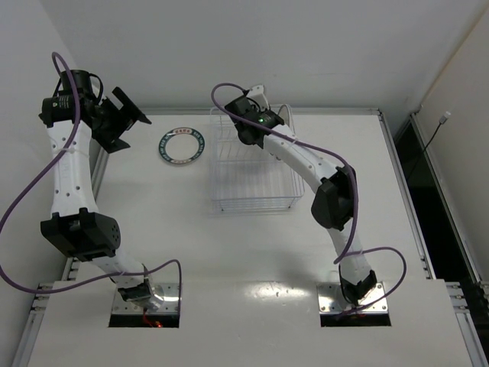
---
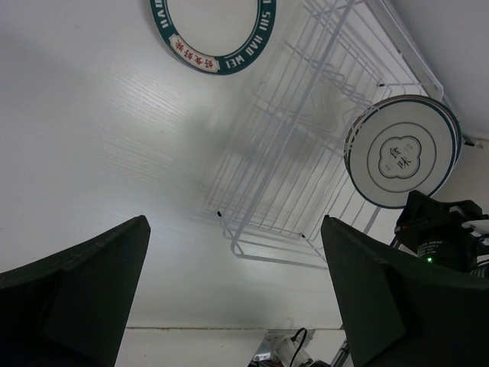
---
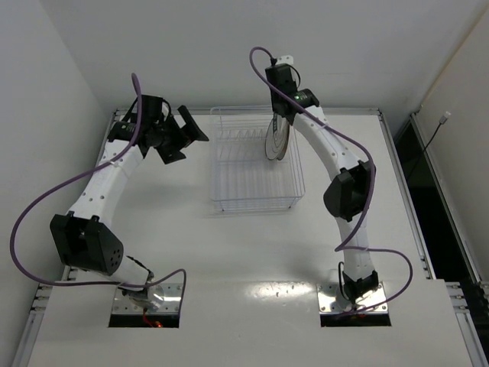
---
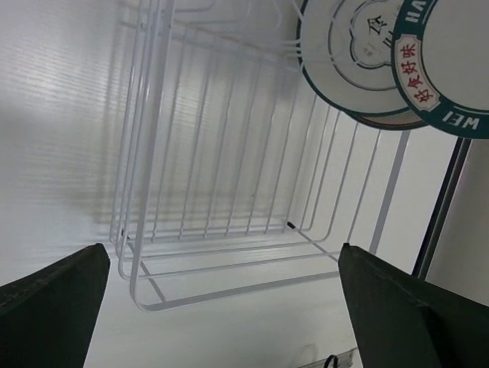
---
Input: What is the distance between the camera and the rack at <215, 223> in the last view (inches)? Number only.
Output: 17.9
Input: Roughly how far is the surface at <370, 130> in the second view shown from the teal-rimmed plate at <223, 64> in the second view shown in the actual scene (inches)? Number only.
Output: 11.2
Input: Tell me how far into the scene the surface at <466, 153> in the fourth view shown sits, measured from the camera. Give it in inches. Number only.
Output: 37.1
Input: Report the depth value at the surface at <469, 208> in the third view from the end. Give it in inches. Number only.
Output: 13.5
